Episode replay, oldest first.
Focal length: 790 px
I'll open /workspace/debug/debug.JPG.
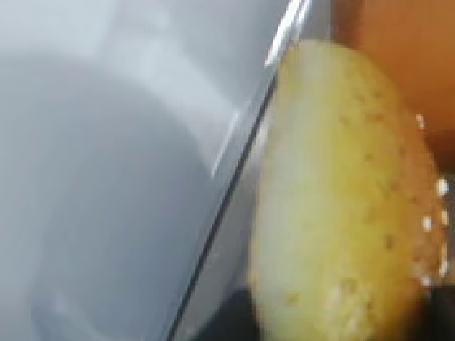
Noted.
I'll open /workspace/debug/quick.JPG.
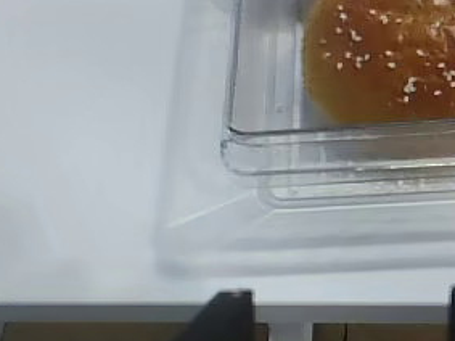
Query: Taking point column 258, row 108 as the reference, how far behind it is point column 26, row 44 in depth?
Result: About 2.0 in
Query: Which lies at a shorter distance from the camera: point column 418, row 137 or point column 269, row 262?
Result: Point column 418, row 137
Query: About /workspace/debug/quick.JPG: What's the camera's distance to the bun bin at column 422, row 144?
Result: About 9.9 in
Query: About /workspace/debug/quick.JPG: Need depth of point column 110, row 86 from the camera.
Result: About 14.1 in
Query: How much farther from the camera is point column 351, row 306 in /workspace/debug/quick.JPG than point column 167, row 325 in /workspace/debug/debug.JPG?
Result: 2.4 in
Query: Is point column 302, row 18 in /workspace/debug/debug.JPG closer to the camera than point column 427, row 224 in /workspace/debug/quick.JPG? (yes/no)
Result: Yes
